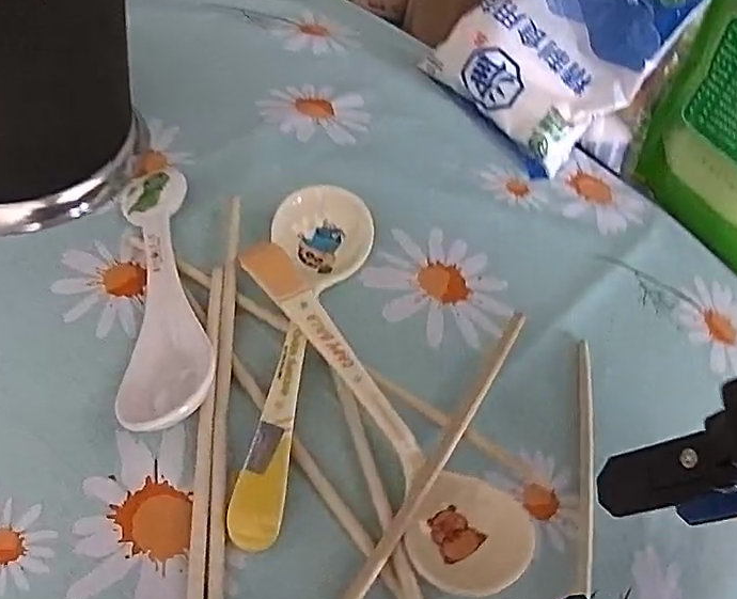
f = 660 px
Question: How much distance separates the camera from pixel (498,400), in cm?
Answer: 25.2

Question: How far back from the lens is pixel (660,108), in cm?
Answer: 36.1

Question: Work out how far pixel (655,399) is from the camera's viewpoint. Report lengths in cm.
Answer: 27.2

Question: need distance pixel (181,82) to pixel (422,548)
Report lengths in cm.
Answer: 28.4

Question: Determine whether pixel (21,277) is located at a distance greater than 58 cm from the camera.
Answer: no

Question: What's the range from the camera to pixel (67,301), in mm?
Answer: 242

